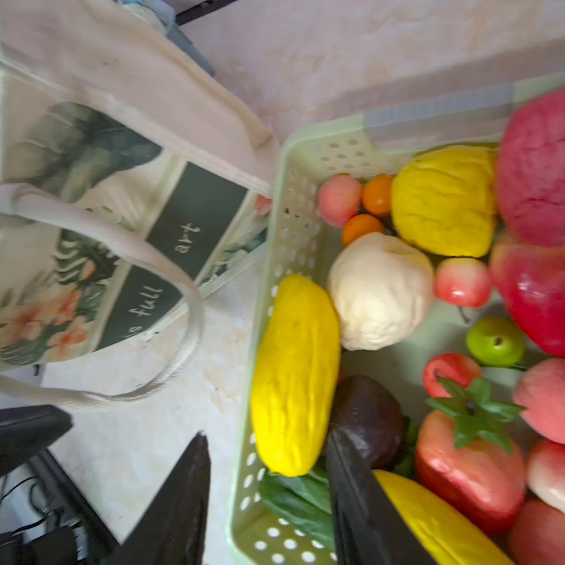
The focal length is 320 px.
Which way, left or right, should you tell someone standing in front of the camera and facing it to turn so the red apple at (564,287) is straight ahead? Answer: left
From the camera's view, which of left or right makes the statement 'the wrinkled yellow fruit at (445,205) lies to the ___ of the red apple' true? Answer: left
Fill the blank with left or right so the sentence is correct for the camera view: 'The gripper is not to the ___ of the wrinkled yellow fruit at (445,205).' Answer: right
Reading the photo left to right like a line of English text, do you come to the perforated basket at (454,116) before or after the photo's centre? Answer: after
If the image is covered over from the top downward, is the small green fruit at (495,340) hidden before the wrinkled yellow fruit at (445,205)? Answer: no
